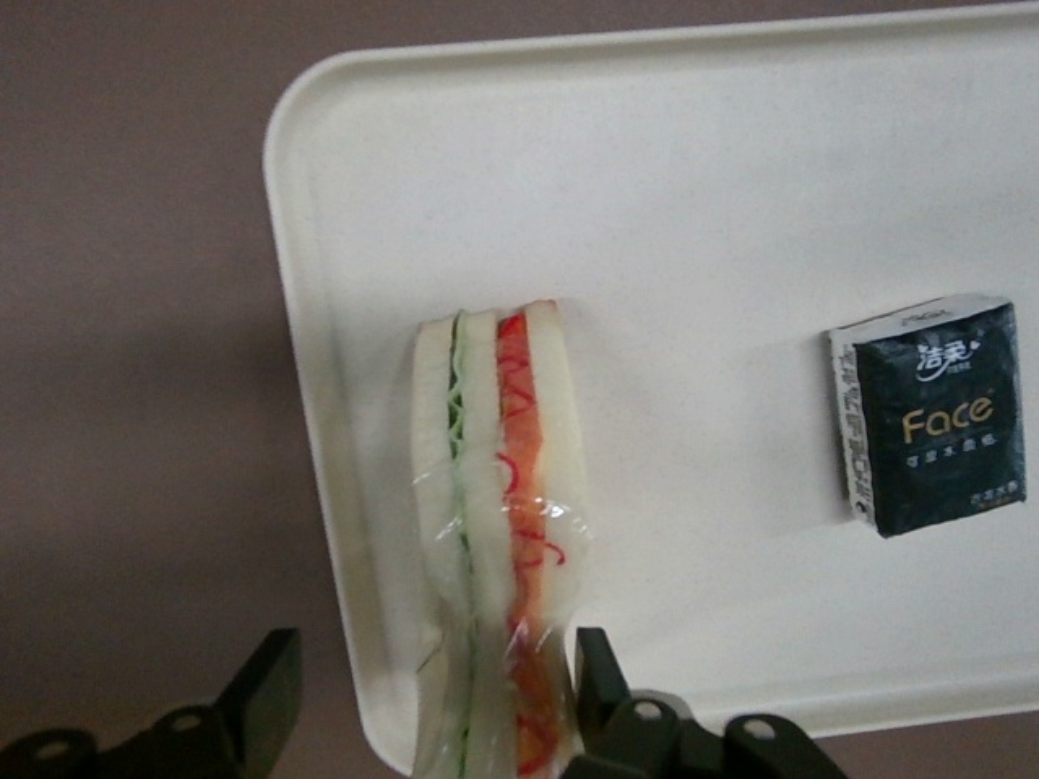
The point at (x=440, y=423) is 0.053 m above the table.
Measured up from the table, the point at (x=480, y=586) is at 0.082 m.
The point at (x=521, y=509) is 0.074 m above the table.
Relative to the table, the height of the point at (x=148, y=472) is 0.000 m.
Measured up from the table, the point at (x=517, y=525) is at 0.076 m.
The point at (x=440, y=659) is 0.084 m above the table.
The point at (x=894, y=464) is 0.031 m above the table.
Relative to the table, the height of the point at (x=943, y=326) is 0.031 m.
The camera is 0.221 m above the table.
